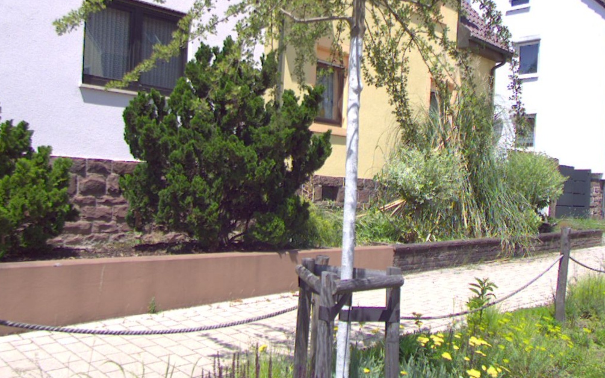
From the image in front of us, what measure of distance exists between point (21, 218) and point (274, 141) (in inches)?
105

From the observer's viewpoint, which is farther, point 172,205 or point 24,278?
point 172,205

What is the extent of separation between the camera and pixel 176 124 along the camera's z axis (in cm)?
674

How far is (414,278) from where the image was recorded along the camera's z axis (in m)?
8.28

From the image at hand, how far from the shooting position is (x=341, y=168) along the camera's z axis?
39.5 ft

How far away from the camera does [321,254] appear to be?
24.2ft

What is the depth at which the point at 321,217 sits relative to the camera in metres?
9.91

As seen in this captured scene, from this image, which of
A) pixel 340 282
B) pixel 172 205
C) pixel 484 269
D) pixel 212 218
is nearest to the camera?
pixel 172 205

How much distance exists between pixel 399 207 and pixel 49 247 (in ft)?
22.6

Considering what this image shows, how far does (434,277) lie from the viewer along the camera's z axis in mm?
8340

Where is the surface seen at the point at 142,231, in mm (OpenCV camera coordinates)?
(-1968, 502, 7238)

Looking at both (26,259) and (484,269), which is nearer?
(26,259)

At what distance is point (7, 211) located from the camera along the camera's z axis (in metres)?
5.30

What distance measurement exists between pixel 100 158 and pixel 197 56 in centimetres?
229

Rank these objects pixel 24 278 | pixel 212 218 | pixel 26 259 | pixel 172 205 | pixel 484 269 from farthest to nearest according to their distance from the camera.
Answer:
1. pixel 484 269
2. pixel 212 218
3. pixel 172 205
4. pixel 26 259
5. pixel 24 278

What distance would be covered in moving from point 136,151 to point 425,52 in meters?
4.58

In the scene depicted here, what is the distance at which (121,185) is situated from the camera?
6.76m

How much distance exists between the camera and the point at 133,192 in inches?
265

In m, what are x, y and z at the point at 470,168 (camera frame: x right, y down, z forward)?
(3.12, -0.36, 11.33)

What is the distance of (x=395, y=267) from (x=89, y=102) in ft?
15.8

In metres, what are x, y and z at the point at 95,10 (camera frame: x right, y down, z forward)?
(-1.03, -0.85, 2.92)

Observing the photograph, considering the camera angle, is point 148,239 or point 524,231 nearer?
point 148,239

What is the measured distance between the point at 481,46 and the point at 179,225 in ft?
13.1
